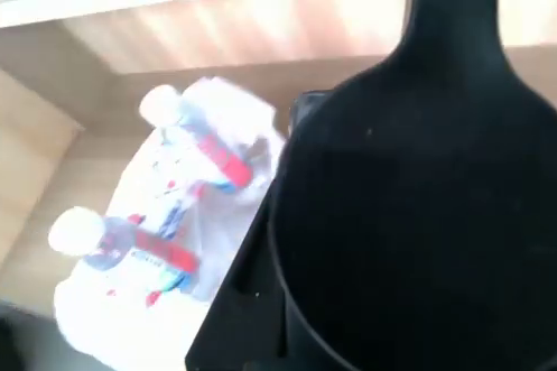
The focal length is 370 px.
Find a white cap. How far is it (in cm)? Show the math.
Position in the image: (76, 233)
Edges: (66, 253), (88, 210)
Apparent span = √((88 - 66)² + (253 - 210)²) = 48 px
True span ≈ 4.2 cm
Distance from the camera = focal length · true span / apparent span = 370 · 4.2 / 48 = 32.4 cm
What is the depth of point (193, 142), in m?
0.411
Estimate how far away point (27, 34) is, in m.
0.630
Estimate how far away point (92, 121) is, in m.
0.712
